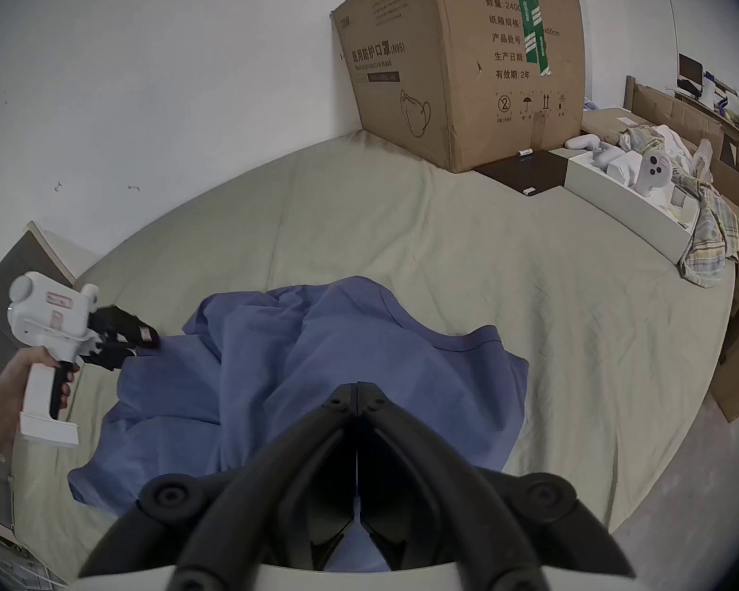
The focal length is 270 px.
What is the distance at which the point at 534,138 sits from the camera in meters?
0.526

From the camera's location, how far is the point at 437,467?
5.9cm

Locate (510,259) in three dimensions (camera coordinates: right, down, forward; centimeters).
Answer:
(19.2, -4.6, 33.1)

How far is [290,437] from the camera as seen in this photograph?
0.071 metres

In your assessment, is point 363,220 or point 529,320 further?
point 363,220

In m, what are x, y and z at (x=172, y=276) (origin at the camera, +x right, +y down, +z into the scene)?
(-0.422, -0.035, 0.474)

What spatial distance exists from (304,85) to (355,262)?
817 millimetres

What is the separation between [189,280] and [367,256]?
13.97 inches

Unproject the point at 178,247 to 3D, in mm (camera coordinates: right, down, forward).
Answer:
(-488, -115, 562)

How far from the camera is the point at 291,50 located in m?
0.636

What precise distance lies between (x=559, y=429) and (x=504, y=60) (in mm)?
640

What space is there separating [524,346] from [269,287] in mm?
346

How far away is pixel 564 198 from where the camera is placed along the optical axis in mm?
402

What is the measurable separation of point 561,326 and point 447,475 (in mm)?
275

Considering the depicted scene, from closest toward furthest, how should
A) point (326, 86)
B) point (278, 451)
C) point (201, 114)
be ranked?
point (278, 451) → point (201, 114) → point (326, 86)

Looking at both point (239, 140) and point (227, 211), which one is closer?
point (227, 211)

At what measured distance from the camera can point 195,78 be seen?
0.565m

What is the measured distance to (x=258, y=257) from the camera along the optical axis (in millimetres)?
442

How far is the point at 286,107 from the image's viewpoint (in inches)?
30.57

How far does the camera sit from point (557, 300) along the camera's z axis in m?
0.273

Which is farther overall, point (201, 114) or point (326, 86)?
point (326, 86)

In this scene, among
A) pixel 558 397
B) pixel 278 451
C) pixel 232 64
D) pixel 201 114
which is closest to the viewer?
pixel 278 451

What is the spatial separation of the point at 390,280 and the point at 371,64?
27.39 inches
